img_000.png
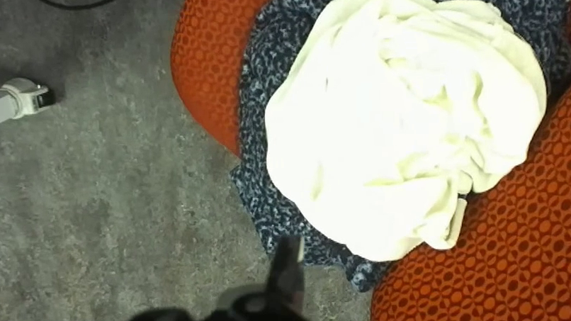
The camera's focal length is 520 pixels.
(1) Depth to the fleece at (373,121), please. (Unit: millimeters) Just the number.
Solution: 532
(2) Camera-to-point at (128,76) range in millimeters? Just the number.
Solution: 1351
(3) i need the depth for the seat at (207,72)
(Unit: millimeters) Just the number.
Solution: 758
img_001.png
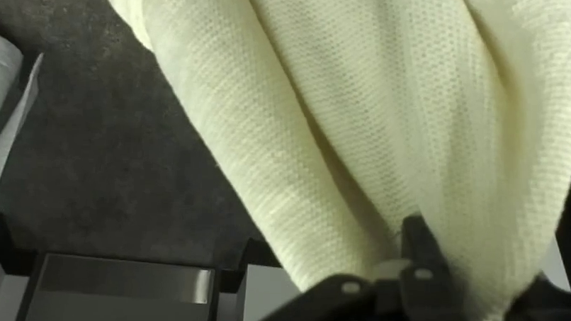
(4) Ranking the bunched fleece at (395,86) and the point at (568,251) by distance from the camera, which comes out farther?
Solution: point at (568,251)
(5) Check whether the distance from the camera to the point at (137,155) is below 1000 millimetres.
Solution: no
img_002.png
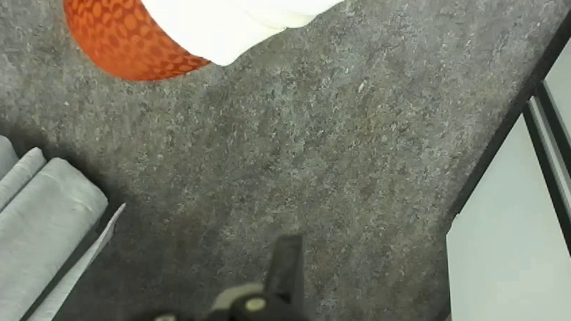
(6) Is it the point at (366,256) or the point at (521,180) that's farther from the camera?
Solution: point at (366,256)
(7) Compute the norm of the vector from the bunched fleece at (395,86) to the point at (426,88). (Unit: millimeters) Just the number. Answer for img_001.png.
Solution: 12
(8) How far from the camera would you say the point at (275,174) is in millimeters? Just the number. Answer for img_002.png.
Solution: 1706
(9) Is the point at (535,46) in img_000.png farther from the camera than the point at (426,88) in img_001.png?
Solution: yes
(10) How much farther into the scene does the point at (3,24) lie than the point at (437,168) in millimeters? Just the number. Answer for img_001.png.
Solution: 1569
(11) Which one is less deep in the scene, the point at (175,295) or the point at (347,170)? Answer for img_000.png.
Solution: point at (347,170)
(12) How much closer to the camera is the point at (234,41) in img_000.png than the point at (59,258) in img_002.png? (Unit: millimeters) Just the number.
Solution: 882
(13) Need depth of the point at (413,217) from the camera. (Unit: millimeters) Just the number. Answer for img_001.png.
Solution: 160
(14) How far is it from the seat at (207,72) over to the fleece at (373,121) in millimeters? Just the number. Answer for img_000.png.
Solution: 314
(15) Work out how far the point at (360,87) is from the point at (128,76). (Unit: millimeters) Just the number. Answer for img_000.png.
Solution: 952
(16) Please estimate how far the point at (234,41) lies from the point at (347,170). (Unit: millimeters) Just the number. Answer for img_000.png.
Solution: 277
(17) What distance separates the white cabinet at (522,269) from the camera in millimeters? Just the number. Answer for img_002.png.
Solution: 980
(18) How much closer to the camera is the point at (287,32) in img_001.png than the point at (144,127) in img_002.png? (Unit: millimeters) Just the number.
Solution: 1532
